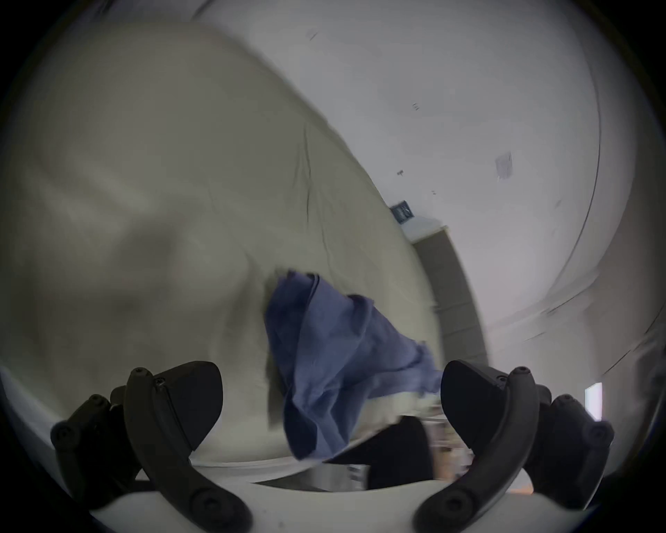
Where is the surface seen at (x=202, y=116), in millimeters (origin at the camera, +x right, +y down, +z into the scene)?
(-168, -194, 166)

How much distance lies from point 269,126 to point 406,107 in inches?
36.38

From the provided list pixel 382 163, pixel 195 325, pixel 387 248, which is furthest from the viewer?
pixel 382 163

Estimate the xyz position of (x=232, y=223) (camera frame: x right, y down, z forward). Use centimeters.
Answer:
(-9.5, -4.2, 16.8)

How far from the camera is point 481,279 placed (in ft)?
6.87

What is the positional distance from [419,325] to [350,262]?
20.67 inches

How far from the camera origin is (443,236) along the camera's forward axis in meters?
1.34

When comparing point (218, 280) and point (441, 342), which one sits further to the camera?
point (441, 342)

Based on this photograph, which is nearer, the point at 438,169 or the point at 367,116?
the point at 367,116

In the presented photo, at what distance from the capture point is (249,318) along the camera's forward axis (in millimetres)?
148

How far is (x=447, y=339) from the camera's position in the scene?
95.9 centimetres

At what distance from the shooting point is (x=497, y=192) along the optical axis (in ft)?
3.72

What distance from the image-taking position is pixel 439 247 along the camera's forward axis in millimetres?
1314

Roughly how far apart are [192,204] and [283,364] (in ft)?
0.50

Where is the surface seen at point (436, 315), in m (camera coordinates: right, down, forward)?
(0.614, 0.286, 1.053)

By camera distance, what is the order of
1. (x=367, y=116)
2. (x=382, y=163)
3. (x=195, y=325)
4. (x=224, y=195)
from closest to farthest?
(x=195, y=325)
(x=224, y=195)
(x=367, y=116)
(x=382, y=163)

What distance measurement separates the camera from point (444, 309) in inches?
41.74

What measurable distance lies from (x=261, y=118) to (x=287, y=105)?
236 mm

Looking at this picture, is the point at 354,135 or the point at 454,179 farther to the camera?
the point at 454,179

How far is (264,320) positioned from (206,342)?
0.06m

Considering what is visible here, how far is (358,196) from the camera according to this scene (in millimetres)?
590

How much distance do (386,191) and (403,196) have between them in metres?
0.14

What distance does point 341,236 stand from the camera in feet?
1.20
